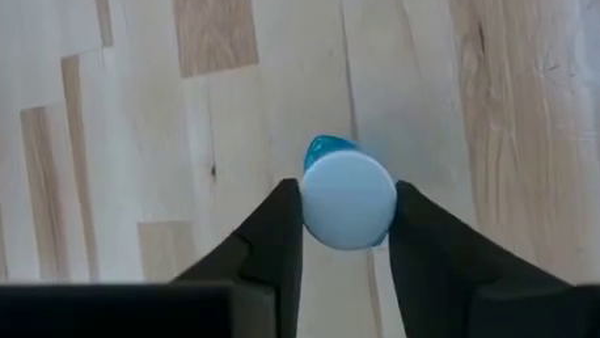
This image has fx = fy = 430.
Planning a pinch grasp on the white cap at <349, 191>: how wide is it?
21 millimetres.
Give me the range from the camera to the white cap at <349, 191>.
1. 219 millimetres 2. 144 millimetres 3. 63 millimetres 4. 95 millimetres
4
